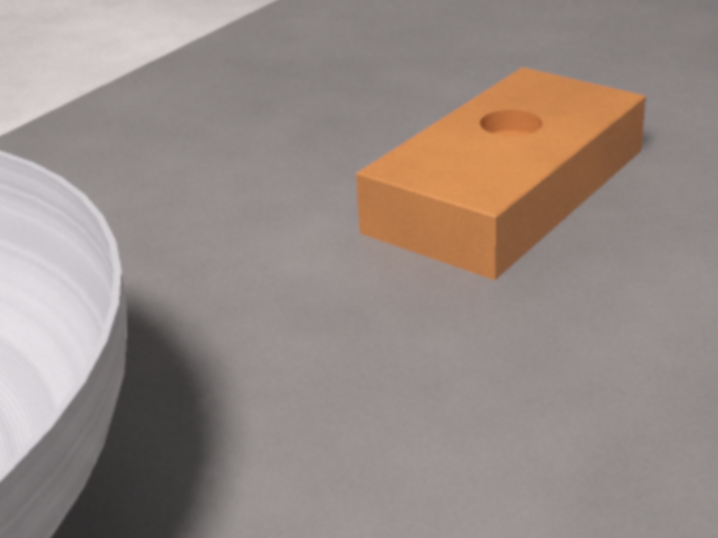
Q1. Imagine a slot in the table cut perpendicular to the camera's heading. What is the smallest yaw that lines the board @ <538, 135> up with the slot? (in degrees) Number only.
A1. 52

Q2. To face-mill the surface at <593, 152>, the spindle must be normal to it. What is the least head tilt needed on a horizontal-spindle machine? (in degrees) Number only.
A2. 0

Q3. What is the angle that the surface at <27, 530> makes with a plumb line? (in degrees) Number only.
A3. 12

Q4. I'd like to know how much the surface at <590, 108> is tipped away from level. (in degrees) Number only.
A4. 0

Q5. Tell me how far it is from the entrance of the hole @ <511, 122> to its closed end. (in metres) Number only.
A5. 0.007

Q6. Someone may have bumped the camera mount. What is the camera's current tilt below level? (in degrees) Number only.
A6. 33

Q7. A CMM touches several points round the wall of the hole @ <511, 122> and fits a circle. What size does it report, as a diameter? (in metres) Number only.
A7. 0.018

